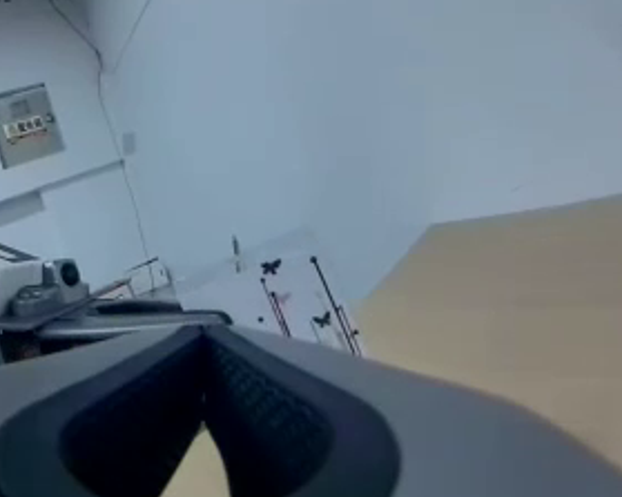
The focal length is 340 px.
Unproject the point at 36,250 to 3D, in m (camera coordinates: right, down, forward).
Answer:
(-1.798, 0.103, 1.789)

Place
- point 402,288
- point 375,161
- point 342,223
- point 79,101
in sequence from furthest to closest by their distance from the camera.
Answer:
point 79,101
point 342,223
point 375,161
point 402,288

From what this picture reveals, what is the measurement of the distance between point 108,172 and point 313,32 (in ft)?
6.116

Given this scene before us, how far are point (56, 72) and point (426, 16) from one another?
237.4 cm

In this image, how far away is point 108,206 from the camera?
207.6 centimetres

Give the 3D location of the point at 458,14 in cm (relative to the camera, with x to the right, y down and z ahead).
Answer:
(37.6, -50.6, 67.5)

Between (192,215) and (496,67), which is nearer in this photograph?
(496,67)

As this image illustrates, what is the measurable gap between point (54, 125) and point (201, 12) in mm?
1480

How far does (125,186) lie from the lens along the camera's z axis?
7.056ft

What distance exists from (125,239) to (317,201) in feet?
5.373

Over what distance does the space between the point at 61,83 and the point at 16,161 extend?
0.670 meters

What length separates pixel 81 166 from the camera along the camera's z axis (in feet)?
6.228

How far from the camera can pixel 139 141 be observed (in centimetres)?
194.8

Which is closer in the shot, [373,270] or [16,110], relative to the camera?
[373,270]

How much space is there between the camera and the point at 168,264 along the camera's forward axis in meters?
2.439

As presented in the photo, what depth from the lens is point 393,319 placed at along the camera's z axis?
0.654m

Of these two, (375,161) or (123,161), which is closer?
(375,161)

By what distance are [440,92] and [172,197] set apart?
166.3 cm

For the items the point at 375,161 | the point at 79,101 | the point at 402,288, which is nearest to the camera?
the point at 402,288

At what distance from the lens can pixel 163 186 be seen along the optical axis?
6.472ft

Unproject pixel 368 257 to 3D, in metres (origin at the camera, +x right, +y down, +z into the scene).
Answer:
(0.200, 0.032, 1.225)

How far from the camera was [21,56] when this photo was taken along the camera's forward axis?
4.872ft

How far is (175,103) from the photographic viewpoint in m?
1.497
